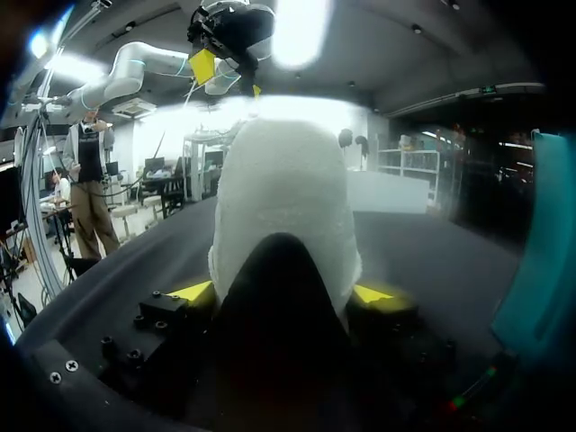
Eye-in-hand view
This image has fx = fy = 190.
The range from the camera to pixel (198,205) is 0.5 m.
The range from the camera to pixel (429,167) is 2.7 m.
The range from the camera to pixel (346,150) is 4.5 m.
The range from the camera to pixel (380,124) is 4.4 m.
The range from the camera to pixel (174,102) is 3.7 m.
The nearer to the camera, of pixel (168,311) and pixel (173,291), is pixel (168,311).
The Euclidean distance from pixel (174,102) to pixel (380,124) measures 5.6 m.
